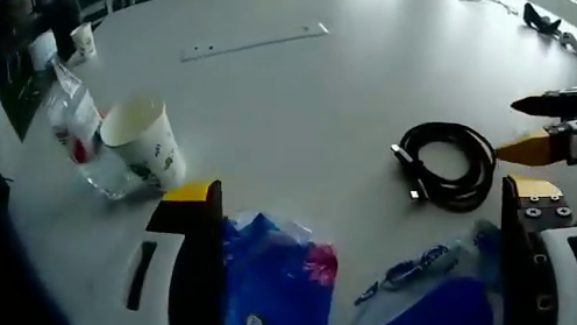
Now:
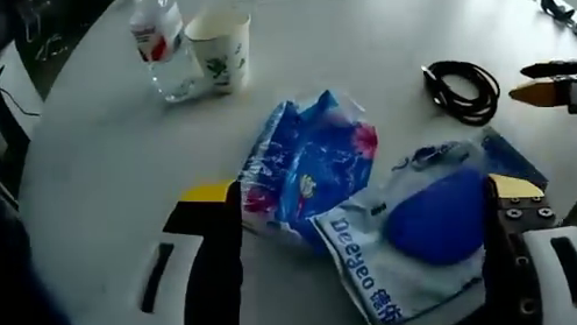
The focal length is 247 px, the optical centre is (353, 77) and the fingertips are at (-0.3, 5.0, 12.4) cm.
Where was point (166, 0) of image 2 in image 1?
[72, 98]
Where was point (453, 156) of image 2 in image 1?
[437, 268]
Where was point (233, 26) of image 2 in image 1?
[146, 125]
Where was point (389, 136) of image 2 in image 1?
[354, 247]
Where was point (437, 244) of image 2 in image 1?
out of view
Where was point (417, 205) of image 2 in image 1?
out of view
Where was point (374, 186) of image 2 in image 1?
out of view
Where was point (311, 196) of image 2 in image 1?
out of view
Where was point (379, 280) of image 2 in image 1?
out of view
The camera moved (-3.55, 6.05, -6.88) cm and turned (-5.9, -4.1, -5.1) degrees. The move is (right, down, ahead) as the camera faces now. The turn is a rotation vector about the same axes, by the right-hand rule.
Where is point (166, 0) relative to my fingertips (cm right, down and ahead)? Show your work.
In image 1: (72, 98)
Lens distortion: too large to triangulate
Depth by eye ≈ 18.2 cm
Right of the camera ≈ -18.3 cm
Down from the camera ≈ -7.5 cm
From the fingertips = (right, down, depth) - fingertips = (-18.3, -7.5, 18.2) - (-0.3, 5.0, 12.4) = (-18.0, -12.5, 5.8) cm
Would the fingertips close on that exact spot? no
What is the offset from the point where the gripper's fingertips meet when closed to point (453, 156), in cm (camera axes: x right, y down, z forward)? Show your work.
In image 1: (437, 268)
Lens distortion: too large to triangulate
Depth by eye ≈ 22.1 cm
Right of the camera ≈ 9.9 cm
Down from the camera ≈ 7.8 cm
From the fingertips = (right, down, depth) - fingertips = (9.9, 7.8, 22.1) - (-0.3, 5.0, 12.4) = (10.2, 2.8, 9.7) cm
Would the fingertips close on that exact spot? no
